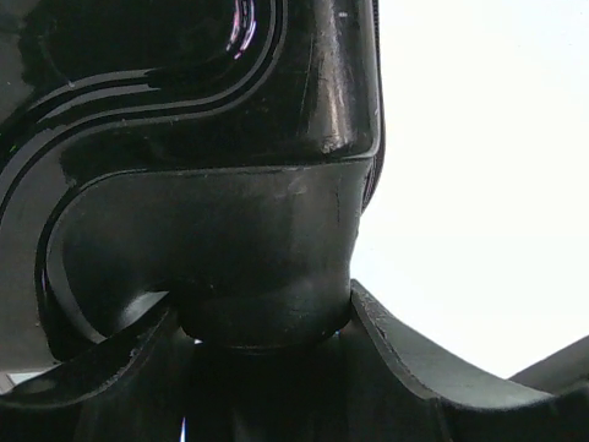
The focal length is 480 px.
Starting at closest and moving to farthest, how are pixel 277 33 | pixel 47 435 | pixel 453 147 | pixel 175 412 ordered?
pixel 47 435 → pixel 277 33 → pixel 175 412 → pixel 453 147

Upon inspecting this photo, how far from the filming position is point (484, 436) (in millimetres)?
55

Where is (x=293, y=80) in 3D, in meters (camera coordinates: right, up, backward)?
(0.000, 0.028, -0.096)

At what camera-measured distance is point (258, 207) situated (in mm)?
104

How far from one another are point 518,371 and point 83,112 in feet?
1.087

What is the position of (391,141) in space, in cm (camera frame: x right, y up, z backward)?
(6.2, 5.1, -31.0)

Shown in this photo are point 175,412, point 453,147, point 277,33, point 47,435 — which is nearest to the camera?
point 47,435

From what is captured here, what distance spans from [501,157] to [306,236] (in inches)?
9.58

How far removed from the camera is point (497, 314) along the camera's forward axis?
1.073ft

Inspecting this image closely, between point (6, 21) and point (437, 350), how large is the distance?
0.112 meters

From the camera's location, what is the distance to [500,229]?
31.8 centimetres

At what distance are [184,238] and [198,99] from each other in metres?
0.031

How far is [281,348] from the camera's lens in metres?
0.117

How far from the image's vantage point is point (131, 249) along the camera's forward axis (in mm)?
109

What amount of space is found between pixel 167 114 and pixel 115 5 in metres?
0.024

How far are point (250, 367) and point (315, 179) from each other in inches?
2.01

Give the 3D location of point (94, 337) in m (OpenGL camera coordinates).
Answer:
(-0.051, -0.029, -0.119)

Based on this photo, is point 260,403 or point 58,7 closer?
point 58,7

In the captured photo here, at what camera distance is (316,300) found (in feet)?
0.381

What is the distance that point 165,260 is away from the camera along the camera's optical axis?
0.110 metres

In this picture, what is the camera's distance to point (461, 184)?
12.34 inches

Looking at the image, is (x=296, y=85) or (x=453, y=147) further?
(x=453, y=147)
